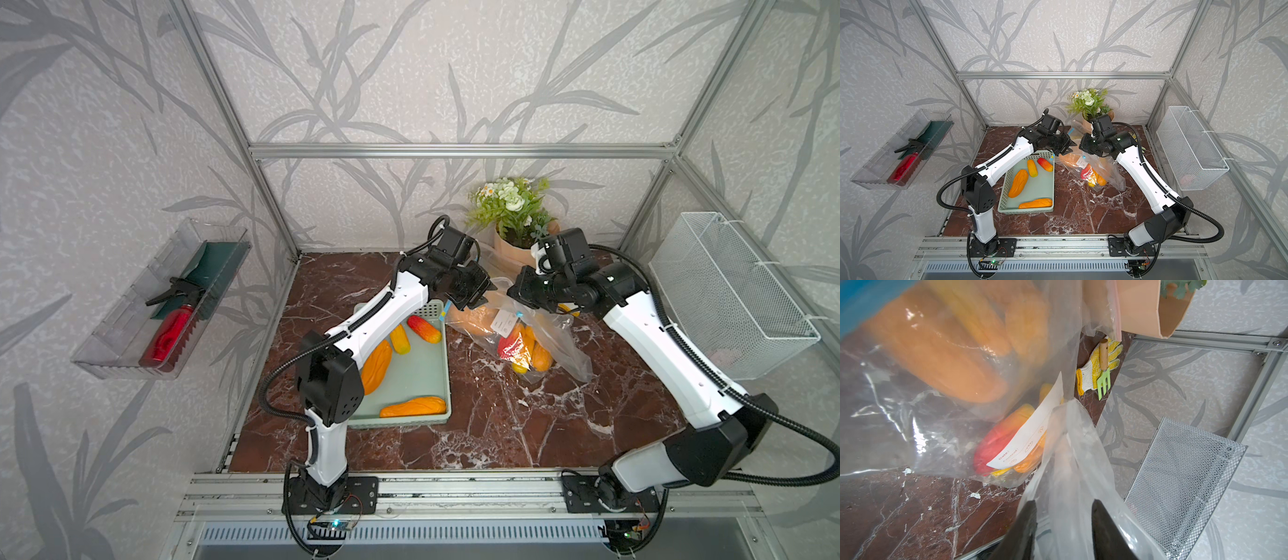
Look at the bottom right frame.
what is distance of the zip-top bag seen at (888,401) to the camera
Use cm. approx. 18.2cm
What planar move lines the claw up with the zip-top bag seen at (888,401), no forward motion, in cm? left: 20.3cm; up: 2.3cm
